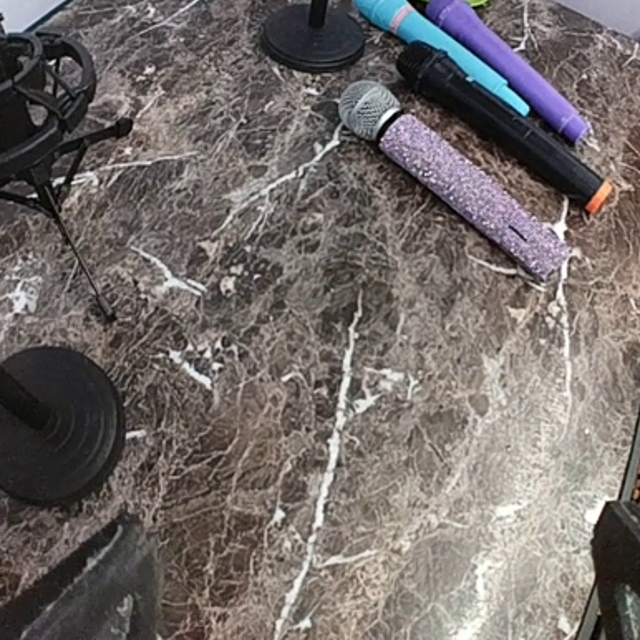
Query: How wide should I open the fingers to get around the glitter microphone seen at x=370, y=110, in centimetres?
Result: Just about 3.8 centimetres.
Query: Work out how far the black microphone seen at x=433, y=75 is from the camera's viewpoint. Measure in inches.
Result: Somewhere near 20.8 inches.
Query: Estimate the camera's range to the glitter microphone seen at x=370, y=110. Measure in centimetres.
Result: 47.3 centimetres or so.
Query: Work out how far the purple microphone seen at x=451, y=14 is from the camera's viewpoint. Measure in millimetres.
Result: 593 millimetres, roughly.
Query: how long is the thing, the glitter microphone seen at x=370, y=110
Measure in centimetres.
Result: It measures roughly 23.1 centimetres.
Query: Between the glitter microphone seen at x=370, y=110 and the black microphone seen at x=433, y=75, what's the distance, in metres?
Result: Best guess: 0.095 metres.
